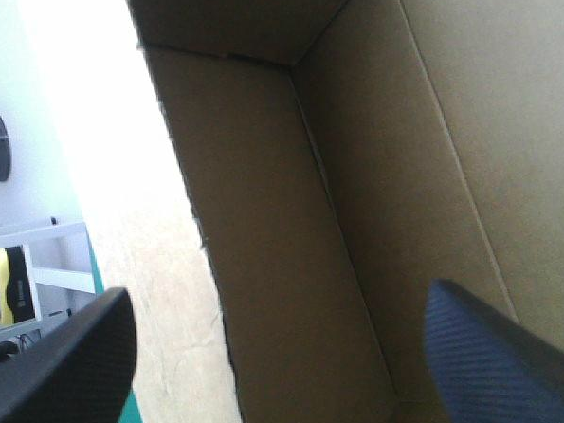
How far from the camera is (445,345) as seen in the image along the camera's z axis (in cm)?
10.8

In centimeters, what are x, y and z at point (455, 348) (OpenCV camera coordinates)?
(3.7, 2.9, 10.4)

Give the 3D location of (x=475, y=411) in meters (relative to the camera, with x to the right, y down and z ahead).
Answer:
(0.038, 0.040, 0.097)

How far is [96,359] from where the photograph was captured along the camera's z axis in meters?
0.097

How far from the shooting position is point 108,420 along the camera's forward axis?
104 mm

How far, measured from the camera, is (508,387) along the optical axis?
83mm

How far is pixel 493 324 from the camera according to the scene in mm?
94

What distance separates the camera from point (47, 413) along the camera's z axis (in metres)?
0.079

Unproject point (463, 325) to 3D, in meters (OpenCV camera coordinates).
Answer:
(0.038, 0.024, 0.099)

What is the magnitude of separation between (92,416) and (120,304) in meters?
0.023

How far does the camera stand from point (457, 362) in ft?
0.338

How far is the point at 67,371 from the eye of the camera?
8.6 centimetres

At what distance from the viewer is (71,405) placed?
0.288ft
